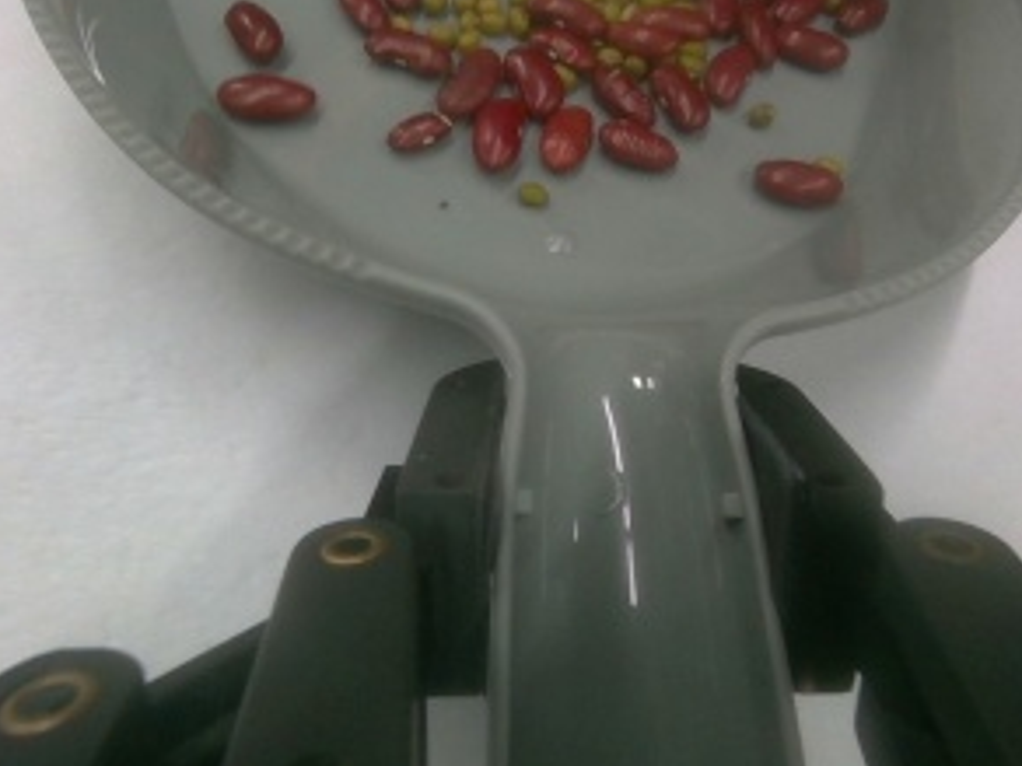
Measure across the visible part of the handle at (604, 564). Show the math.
True size ≈ 2.6 cm
Endpoints: (498, 564), (761, 564)
Size in pixels = 761 − 498 = 263 px
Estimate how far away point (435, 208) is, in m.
0.12
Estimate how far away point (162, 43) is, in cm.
11.6
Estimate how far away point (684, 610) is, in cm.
7.2
